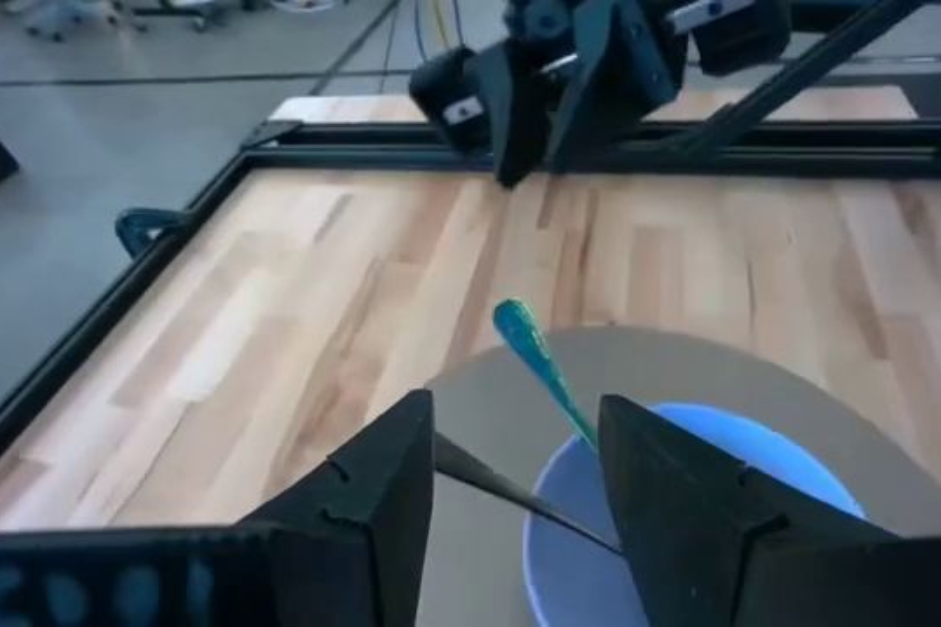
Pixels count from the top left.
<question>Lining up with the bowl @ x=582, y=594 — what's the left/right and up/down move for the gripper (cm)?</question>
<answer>Right 4.3 cm / down 16.0 cm.</answer>
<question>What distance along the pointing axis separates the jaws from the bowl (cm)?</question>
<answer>Around 11.1 cm.</answer>
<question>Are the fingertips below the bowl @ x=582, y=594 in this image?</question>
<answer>No.</answer>
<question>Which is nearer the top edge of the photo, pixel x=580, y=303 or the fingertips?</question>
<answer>Pixel x=580, y=303.</answer>
